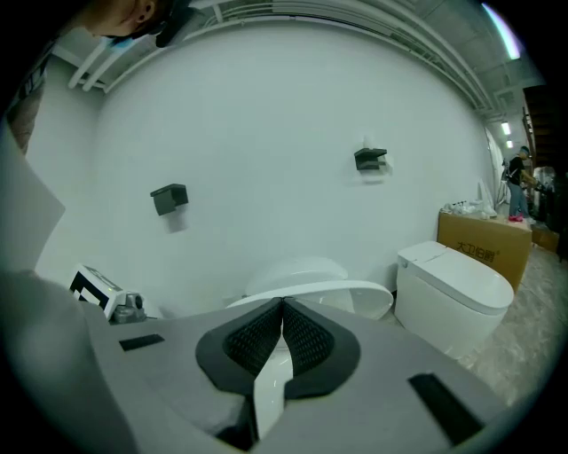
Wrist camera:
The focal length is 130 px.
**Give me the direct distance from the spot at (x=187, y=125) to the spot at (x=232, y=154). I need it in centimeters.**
roughly 37.3 cm

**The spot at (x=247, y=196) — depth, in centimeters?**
About 66.8 cm.

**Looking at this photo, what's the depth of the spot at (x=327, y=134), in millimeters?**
636 mm, roughly.

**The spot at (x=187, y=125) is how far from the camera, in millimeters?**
Approximately 567 mm.

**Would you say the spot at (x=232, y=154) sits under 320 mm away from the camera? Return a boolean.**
false

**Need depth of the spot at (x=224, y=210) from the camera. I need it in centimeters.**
Somewhere near 67.2 cm.

